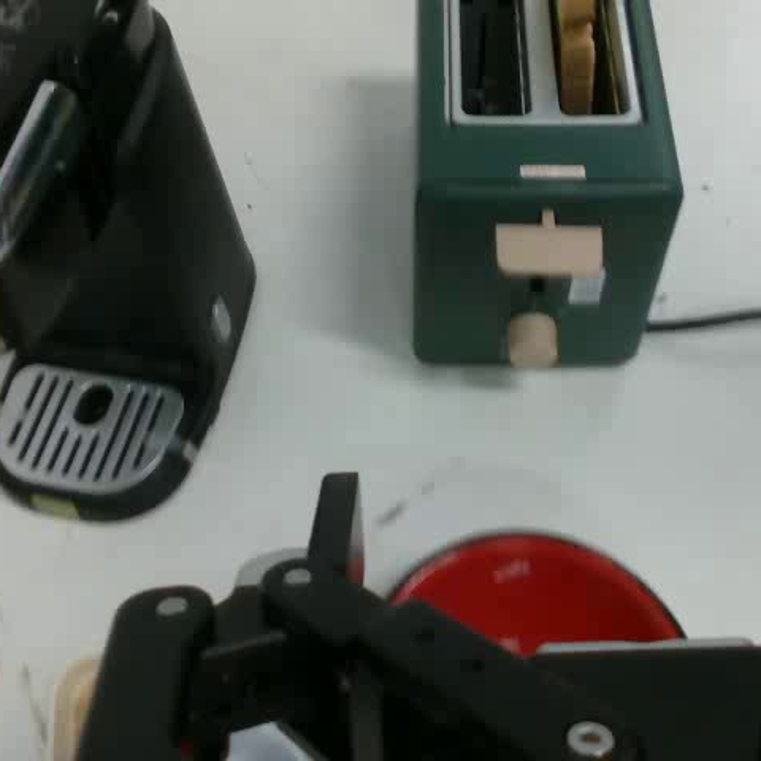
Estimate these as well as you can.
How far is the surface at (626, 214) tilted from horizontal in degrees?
86
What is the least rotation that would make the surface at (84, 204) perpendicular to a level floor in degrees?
6
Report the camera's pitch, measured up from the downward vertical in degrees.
30
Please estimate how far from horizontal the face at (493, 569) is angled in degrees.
47
